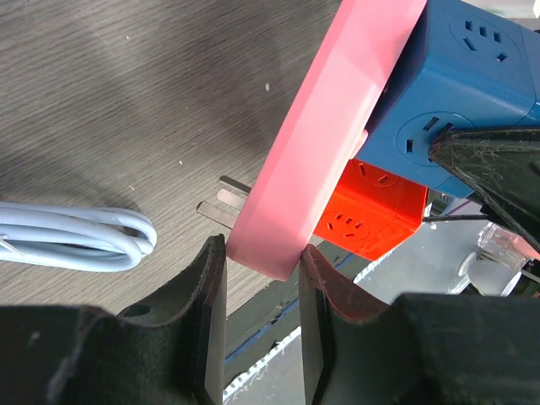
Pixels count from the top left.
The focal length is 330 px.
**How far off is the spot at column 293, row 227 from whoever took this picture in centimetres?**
13.1

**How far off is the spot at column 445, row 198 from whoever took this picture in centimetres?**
52.9

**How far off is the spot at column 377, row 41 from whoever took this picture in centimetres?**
12.5

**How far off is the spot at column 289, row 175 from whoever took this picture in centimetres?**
12.8

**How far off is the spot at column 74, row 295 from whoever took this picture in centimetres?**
21.6

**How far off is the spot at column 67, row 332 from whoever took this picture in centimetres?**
3.2

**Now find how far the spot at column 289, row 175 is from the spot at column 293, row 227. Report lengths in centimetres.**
2.1

